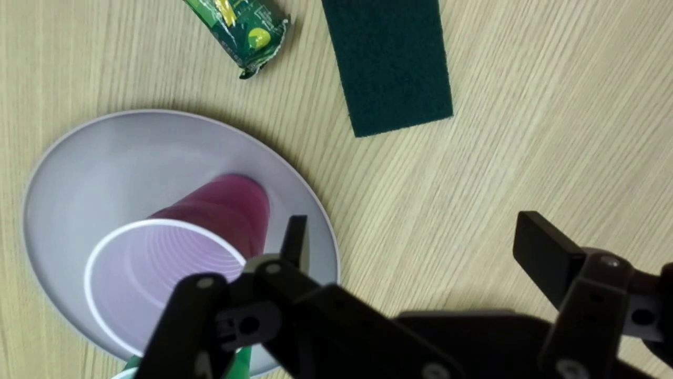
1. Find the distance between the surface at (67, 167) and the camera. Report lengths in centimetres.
Approx. 30.4 centimetres
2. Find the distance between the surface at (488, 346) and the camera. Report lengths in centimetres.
Approx. 8.8 centimetres
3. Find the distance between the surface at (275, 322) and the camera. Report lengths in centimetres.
Approx. 11.5 centimetres
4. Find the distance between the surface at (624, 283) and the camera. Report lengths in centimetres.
Approx. 10.8 centimetres
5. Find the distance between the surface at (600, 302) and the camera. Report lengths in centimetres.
Approx. 9.3 centimetres
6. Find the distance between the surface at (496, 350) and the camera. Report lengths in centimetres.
Approx. 8.6 centimetres
